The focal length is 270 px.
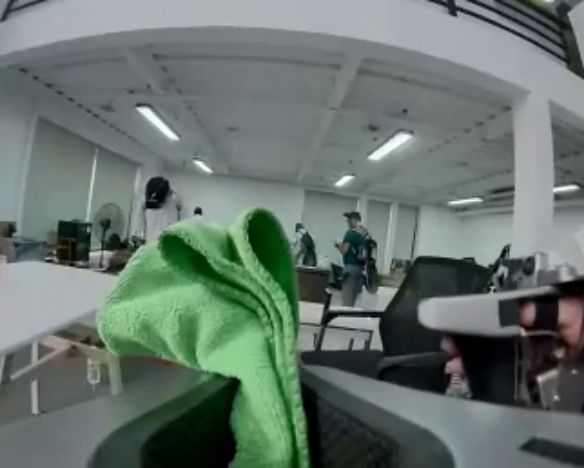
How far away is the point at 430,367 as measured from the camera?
104.2 cm

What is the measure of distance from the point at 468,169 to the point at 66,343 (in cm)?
620.3

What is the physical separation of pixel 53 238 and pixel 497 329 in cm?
501.8

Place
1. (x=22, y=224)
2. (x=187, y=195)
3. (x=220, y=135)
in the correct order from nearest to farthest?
(x=22, y=224)
(x=220, y=135)
(x=187, y=195)

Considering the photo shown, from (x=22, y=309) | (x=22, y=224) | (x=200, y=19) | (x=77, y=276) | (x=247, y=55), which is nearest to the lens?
(x=22, y=309)

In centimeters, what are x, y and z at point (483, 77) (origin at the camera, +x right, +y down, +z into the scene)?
(153.2, -121.2, 179.1)

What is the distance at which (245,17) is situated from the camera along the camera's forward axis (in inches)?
63.41

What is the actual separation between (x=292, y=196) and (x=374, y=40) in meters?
4.32

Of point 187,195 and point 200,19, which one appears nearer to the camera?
point 200,19

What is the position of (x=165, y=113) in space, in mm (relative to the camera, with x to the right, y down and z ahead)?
(-1891, -1869, 3701)

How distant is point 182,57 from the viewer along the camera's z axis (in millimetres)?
2325

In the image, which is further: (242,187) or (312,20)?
(242,187)

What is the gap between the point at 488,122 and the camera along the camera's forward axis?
9.779 ft

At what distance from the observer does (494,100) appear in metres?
2.48

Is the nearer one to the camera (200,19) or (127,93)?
(200,19)

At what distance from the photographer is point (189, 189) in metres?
5.71

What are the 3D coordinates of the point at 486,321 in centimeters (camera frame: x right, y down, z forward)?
(14.2, 6.3, 17.6)

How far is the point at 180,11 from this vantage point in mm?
1580

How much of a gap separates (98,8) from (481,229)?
7642mm

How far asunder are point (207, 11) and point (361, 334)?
8.275 ft

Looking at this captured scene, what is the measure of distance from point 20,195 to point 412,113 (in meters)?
5.20

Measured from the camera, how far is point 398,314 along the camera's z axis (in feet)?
4.35

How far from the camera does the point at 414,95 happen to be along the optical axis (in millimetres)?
2753
